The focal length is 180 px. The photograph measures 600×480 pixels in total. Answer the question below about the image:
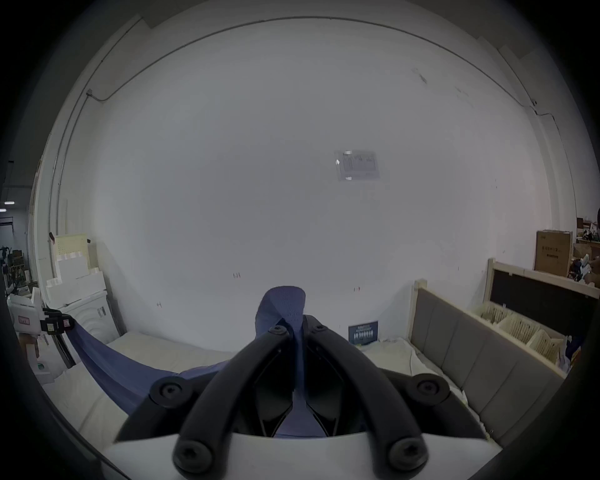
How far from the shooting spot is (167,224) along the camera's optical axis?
2.815 feet

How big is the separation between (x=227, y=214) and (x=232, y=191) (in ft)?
0.386

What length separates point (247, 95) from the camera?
791 millimetres

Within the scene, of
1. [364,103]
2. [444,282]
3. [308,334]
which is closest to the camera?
[308,334]

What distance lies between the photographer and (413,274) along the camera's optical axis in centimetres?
84.4

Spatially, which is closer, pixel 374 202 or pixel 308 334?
pixel 308 334

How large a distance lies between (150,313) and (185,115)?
4.545 feet

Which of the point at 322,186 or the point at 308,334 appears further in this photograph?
the point at 322,186

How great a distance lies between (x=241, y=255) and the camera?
2.814 feet

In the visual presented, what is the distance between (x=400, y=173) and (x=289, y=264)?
0.757 metres

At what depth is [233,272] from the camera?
0.864 meters

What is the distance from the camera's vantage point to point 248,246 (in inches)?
33.61

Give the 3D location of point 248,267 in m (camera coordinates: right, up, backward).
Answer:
(-0.258, -0.136, -0.861)

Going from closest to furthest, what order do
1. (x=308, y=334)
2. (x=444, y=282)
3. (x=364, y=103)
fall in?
(x=308, y=334) → (x=364, y=103) → (x=444, y=282)

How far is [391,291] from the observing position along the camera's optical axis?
33.56 inches

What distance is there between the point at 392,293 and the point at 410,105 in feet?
3.819

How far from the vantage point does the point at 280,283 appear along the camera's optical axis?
86.2cm

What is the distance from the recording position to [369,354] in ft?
2.427

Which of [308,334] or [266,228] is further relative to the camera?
[266,228]

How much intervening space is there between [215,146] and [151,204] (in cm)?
55.9

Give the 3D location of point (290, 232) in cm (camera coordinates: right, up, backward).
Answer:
(-4.9, 3.9, -84.5)

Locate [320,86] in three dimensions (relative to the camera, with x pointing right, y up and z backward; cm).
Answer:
(12.0, 90.4, -77.8)

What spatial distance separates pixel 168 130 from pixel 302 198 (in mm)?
1030
